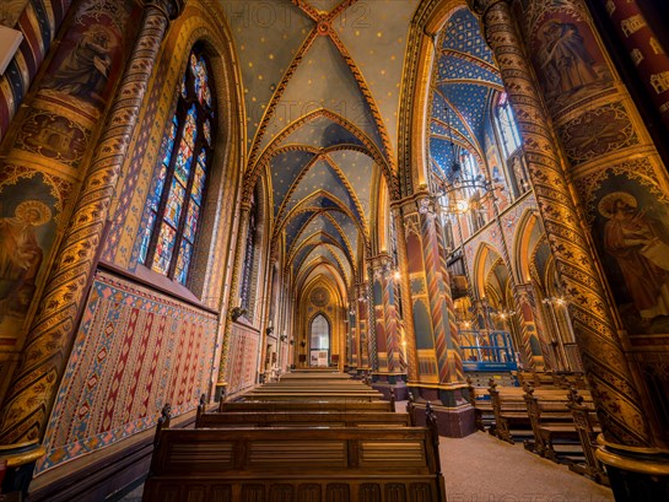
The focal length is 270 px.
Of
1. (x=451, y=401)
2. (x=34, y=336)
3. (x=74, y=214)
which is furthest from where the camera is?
(x=451, y=401)

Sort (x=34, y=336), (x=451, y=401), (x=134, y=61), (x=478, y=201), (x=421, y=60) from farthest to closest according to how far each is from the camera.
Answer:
(x=478, y=201), (x=421, y=60), (x=451, y=401), (x=134, y=61), (x=34, y=336)

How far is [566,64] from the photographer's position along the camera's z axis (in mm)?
2813

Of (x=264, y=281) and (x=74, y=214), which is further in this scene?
(x=264, y=281)

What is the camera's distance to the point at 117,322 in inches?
118

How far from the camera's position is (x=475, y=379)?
1064cm

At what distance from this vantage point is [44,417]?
186cm

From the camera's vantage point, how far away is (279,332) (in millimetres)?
15572

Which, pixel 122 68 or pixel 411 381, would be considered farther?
pixel 411 381

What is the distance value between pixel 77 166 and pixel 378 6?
7701 millimetres

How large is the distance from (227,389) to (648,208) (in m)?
7.94

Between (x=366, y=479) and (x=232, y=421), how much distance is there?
163 centimetres

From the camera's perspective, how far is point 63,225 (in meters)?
2.24

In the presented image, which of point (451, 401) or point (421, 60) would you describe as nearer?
point (451, 401)

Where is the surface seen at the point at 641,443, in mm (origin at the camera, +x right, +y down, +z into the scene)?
(2062, 1301, 1924)

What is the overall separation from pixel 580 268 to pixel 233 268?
21.9ft

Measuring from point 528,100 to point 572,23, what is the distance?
85 centimetres

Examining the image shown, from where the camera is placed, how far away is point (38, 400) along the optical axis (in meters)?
1.83

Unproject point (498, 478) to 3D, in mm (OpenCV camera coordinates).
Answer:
(1979, 2756, 3375)

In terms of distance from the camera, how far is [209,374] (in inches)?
222

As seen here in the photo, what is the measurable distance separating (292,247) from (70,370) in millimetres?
14162

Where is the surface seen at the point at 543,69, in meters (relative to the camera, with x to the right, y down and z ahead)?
(2.19, -1.92, 2.96)

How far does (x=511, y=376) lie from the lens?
35.0 ft
